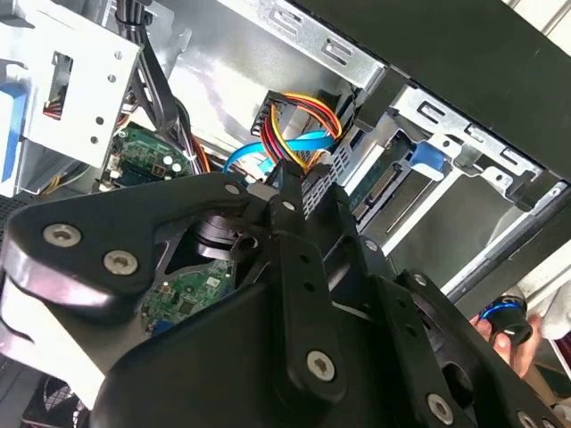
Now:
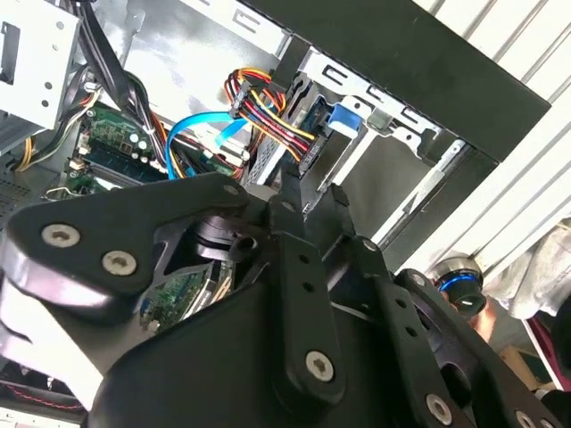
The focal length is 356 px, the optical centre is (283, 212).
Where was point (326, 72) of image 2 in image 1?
[421, 109]
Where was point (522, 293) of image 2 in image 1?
[553, 313]
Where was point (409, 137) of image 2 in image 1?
[499, 177]
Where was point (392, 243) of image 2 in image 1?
[469, 292]
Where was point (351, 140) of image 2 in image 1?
[430, 180]
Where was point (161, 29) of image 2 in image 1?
[203, 47]
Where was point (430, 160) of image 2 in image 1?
[525, 203]
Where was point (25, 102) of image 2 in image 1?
[72, 139]
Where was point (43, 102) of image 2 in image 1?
[92, 138]
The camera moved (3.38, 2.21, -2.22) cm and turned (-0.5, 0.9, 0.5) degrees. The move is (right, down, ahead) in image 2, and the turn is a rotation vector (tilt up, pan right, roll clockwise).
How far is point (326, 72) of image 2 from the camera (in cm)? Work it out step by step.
In image 1: (421, 109)
Lens distortion: small
Without the rotation = (421, 109) rotated by (0.5, -0.9, -0.5) degrees = (414, 105)
Shift in x = 414 - 326 = 88 px
Pixels from centre = 414 - 283 = 131 px
Depth = (focal length × move right - pixels from centre × move ahead) / shift = (356 × 3.38 - 131 × (-2.22)) / 88 = (1203.28 - (-290.82)) / 88 = 1494.1 / 88 = 17.0 cm
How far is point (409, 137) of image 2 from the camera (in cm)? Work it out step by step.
In image 1: (499, 177)
Lens distortion: small
Without the rotation = (499, 177) rotated by (0.5, -0.9, -0.5) degrees = (491, 172)
Shift in x = 491 - 409 = 82 px
Pixels from centre = 491 - 283 = 208 px
Depth = (focal length × move right - pixels from centre × move ahead) / shift = (356 × 3.38 - 208 × (-2.22)) / 82 = (1203.28 - (-461.76)) / 82 = 1665.04 / 82 = 20.3 cm
